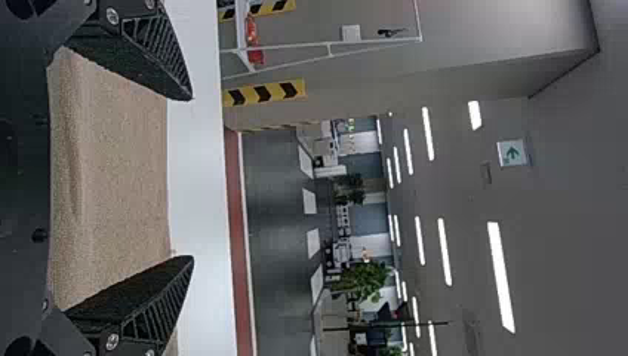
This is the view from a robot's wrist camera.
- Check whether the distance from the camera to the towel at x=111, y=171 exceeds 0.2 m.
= Yep
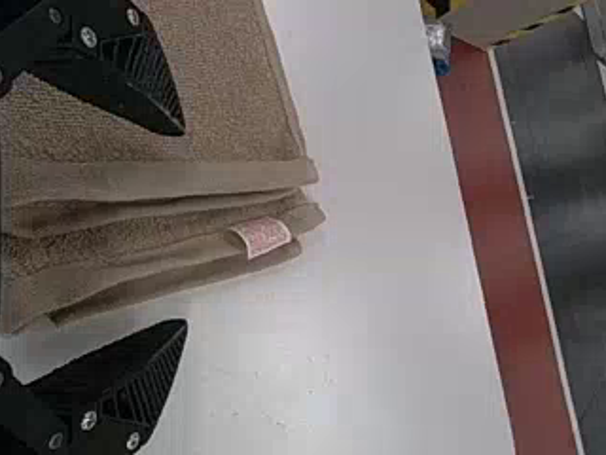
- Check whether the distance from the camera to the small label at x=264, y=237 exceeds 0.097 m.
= Yep
